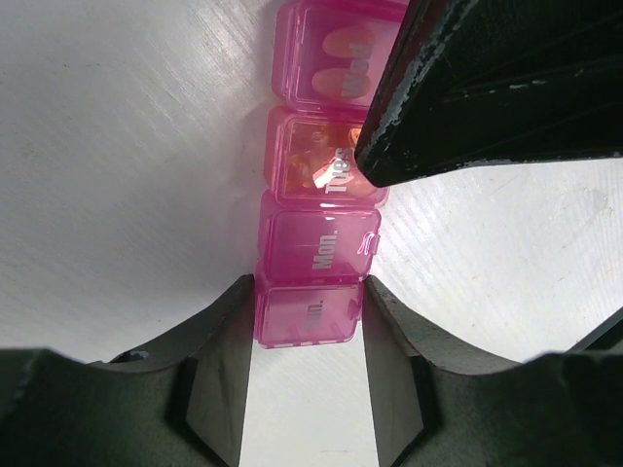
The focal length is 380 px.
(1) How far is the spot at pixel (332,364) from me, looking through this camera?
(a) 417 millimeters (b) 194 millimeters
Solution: (b) 194 millimeters
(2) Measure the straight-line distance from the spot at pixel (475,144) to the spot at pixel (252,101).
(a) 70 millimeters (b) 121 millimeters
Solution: (a) 70 millimeters
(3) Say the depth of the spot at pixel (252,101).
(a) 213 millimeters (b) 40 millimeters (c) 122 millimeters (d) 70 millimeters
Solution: (c) 122 millimeters
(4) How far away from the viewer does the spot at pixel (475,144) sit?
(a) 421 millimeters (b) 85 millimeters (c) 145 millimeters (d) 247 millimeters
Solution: (b) 85 millimeters
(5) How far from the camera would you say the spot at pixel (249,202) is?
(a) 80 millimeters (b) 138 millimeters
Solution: (b) 138 millimeters
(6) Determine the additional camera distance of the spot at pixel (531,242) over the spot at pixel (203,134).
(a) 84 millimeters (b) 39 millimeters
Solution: (a) 84 millimeters
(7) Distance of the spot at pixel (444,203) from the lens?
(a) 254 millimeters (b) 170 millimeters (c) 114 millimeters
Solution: (b) 170 millimeters
